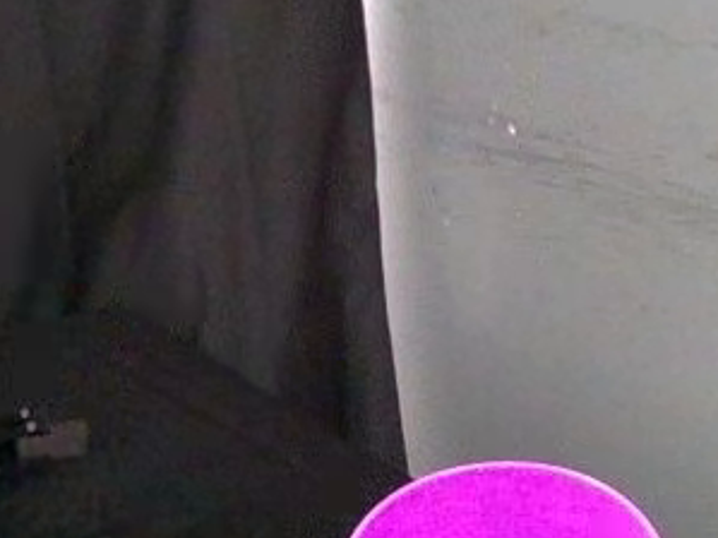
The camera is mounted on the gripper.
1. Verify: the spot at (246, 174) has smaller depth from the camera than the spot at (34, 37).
Nope.
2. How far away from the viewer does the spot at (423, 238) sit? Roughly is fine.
1034 mm.
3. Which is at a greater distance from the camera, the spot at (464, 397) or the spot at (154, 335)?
The spot at (464, 397).
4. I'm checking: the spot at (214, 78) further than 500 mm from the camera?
Yep.
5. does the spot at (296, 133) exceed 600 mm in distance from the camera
Yep.
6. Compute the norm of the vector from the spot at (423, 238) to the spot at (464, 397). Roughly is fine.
182 mm.
